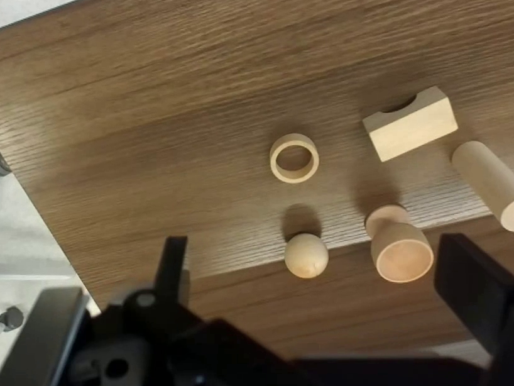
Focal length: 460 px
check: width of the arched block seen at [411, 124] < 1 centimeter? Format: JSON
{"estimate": false}
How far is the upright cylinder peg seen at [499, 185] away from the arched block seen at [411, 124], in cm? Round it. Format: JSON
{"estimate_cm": 8}
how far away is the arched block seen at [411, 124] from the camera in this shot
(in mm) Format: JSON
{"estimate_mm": 353}
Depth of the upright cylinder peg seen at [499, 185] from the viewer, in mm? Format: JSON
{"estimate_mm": 334}
